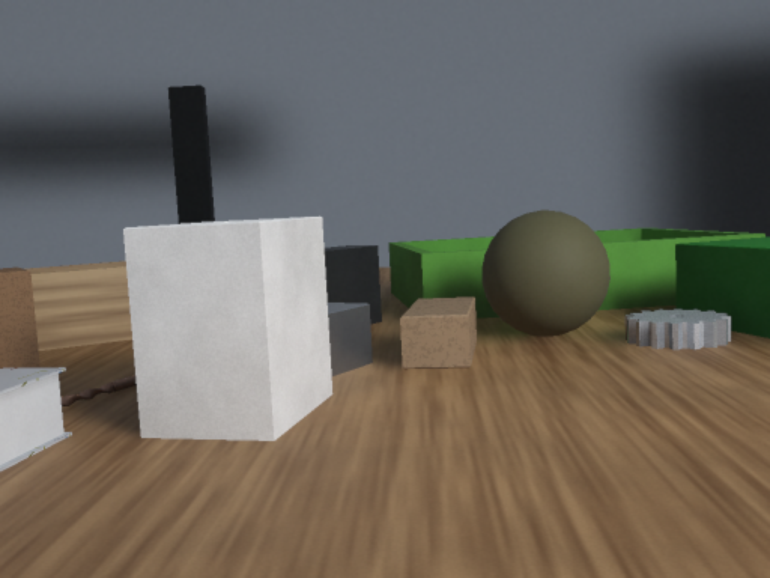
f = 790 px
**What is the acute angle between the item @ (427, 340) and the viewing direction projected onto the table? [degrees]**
9 deg

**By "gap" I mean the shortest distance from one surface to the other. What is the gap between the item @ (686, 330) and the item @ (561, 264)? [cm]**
1.4 cm

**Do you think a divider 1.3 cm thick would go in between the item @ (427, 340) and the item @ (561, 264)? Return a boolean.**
False

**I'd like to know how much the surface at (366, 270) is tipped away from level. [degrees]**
90 deg

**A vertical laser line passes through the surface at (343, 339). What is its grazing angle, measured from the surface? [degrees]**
0 deg

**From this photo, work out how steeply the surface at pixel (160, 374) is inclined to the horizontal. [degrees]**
90 deg

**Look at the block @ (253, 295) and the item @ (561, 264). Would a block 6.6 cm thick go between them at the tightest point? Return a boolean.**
True

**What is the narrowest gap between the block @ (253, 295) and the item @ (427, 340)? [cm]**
5.0 cm

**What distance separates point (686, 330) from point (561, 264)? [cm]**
6.5 cm

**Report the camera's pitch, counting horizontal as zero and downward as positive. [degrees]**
6 deg

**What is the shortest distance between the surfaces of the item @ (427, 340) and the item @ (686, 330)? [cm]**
7.5 cm

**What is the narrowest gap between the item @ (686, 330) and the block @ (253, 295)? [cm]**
15.8 cm

